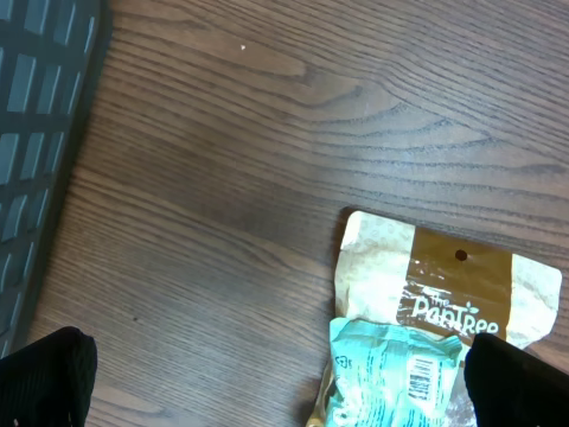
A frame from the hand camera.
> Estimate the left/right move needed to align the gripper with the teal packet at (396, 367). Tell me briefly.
For the teal packet at (396, 367): 7.5cm right.
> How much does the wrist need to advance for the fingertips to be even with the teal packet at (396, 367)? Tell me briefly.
10.1cm forward.
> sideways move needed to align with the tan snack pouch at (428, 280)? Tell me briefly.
9.7cm right, approximately.
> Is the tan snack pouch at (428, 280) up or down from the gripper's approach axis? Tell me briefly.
You'd move down.
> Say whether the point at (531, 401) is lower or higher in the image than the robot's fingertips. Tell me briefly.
In the image, the point at (531, 401) appears lower than the robot's fingertips.
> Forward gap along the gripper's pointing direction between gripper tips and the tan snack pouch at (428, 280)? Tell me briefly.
Around 13.0cm to go.
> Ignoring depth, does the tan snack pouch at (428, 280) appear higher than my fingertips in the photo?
Yes.
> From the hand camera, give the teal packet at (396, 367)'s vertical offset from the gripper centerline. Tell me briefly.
That's 11.7cm down, gripper frame.
